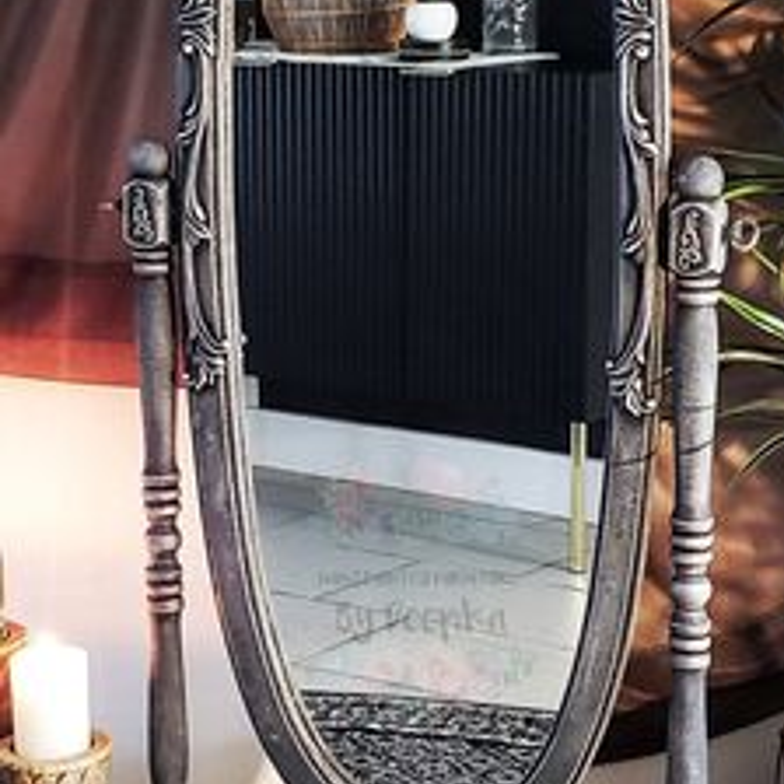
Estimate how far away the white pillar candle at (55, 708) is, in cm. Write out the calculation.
Opposite edges: (47, 634), (53, 764)
Real size ≈ 12.9 cm
Size in pixels = √((53 - 47)² + (764 - 634)²) = 130 px
Focal length ≈ 2270 px
Depth = focal length · real size / size in pixels = 2270 · 12.9 / 130 = 225.3 cm
